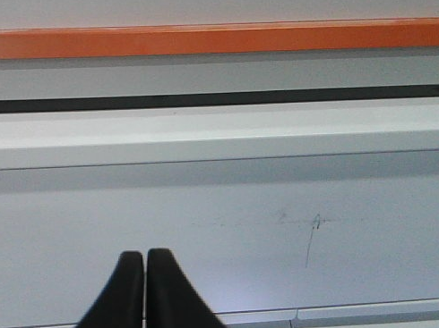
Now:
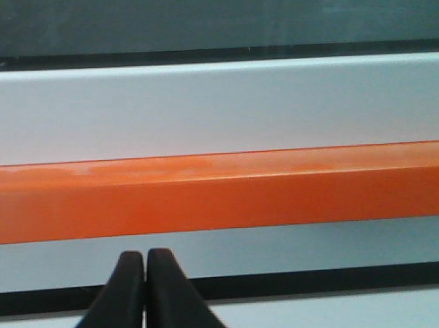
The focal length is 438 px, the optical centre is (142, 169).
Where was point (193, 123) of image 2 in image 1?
[177, 8]
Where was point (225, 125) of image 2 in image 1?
[192, 10]
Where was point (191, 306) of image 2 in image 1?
on the gripper
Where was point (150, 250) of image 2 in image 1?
on the gripper
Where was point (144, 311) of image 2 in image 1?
on the gripper
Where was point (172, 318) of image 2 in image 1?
on the gripper
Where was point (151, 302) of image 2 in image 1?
on the gripper
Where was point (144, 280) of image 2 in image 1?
on the gripper
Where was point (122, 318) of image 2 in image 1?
on the gripper
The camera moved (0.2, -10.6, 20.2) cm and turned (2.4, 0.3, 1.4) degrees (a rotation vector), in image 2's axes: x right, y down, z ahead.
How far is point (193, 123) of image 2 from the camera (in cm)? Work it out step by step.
Match in image 1: (177, 8)
Lens distortion: small
Without the rotation = (177, 8) rotated by (-2.4, -0.3, -1.4) degrees = (171, 28)
Shift in y = 28 - 123 = -95 px
Pixels from centre = 28 - 169 = -141 px
Depth = (focal length * move down - pixels from centre * move ahead) / shift = (438 * (-10.6) - (-141) * 20.2) / (-95) = (-4642.8 - (-2848.2)) / (-95) = -1794.6 / (-95) = 18.9 cm
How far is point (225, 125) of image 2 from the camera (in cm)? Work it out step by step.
Match in image 1: (192, 10)
Lens distortion: small
Without the rotation = (192, 10) rotated by (-2.4, -0.3, -1.4) degrees = (185, 29)
Shift in y = 29 - 125 = -96 px
Pixels from centre = 29 - 169 = -140 px
Depth = (focal length * move down - pixels from centre * move ahead) / shift = (438 * (-10.6) - (-140) * 20.2) / (-96) = (-4642.8 - (-2828)) / (-96) = -1814.8 / (-96) = 18.9 cm
